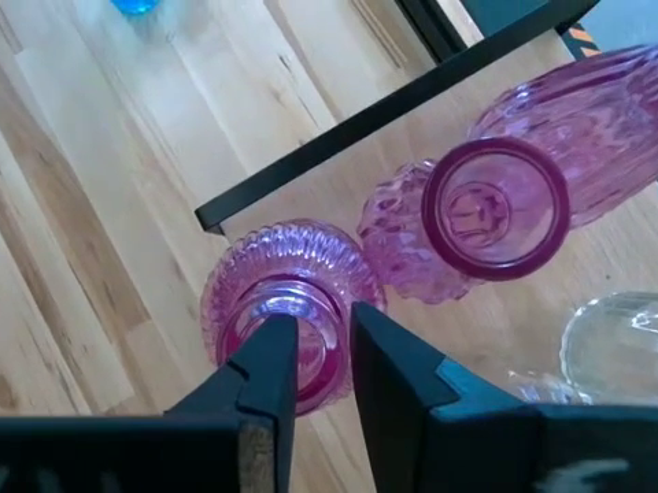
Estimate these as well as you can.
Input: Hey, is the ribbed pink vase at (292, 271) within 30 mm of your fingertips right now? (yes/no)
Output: yes
